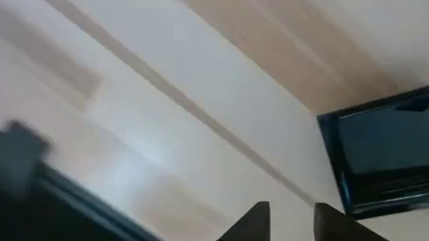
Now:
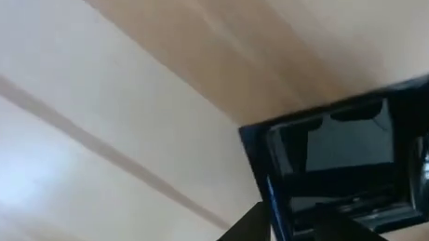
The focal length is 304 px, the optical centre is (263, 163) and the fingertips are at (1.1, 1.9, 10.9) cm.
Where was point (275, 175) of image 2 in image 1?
[343, 152]
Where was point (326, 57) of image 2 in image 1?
[382, 64]
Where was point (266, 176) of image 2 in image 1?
[337, 156]
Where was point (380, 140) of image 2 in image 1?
out of view
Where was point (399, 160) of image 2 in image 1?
out of view
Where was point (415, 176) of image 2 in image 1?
out of view
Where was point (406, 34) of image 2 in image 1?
out of view
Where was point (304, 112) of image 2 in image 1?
[366, 105]
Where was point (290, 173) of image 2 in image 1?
[356, 154]
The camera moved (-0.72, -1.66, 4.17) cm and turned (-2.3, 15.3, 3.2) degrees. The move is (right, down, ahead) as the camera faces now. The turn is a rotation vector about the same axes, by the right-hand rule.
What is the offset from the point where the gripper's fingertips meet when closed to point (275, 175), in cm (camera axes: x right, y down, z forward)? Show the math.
Match in image 1: (343, 152)
Lens distortion: small
With the camera's turn undone = (343, 152) rotated by (2.3, -15.3, -3.2) degrees = (259, 138)
Shift in y = 138 − 175 = -37 px
Pixels from centre = 138 − 163 = -25 px
Depth = (focal length × move down − pixels from centre × move ahead) ÷ shift = (304 × (-1.66) − (-25) × 4.17) ÷ (-37) = (-504.64 − (-104.25)) ÷ (-37) = -400.39 ÷ (-37) = 10.8 cm
Right of the camera = (x − centre x) × depth ÷ focal length = (275 − 263) × 10.8 ÷ 304 = 0.4 cm
Down from the camera = (y − centre y) × depth ÷ focal length = (175 − 163) × 10.8 ÷ 304 = 0.4 cm
From the fingertips = (right, down, depth) − fingertips = (0.4, 0.4, 10.8) − (1.1, 1.9, 10.9) = (-0.7, -1.5, -0.1) cm
Between the fingers? maybe
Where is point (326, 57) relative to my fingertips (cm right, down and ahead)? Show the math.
Match in image 1: (382, 64)
Lens distortion: small
With the camera's turn undone = (382, 64) rotated by (2.3, -15.3, -3.2) degrees = (291, 53)
Shift in x = 291 − 326 = -35 px
Pixels from centre = 291 − 263 = 28 px
Depth = (focal length × move right − pixels from centre × move ahead) ÷ shift = (304 × (-0.72) − 28 × 4.17) ÷ (-35) = (-218.88 − 116.76) ÷ (-35) = -335.64 ÷ (-35) = 9.6 cm
Right of the camera = (x − centre x) × depth ÷ focal length = (326 − 263) × 9.6 ÷ 304 = 2.0 cm
Down from the camera = (y − centre y) × depth ÷ focal length = (57 − 163) × 9.6 ÷ 304 = -3.3 cm
From the fingertips = (right, down, depth) − fingertips = (2.0, -3.3, 9.6) − (1.1, 1.9, 10.9) = (0.9, -5.2, -1.3) cm
Between the fingers? no
